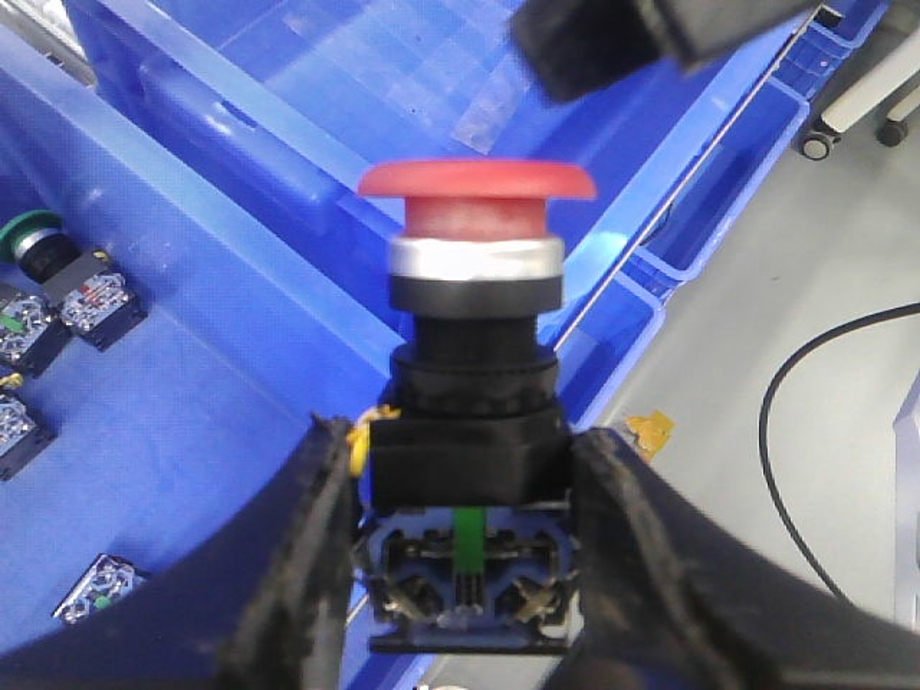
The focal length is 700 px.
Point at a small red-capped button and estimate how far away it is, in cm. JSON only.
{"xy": [457, 200], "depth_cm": 10.4}
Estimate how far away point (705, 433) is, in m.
1.257
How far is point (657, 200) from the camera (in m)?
0.323
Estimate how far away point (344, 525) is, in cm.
10.4
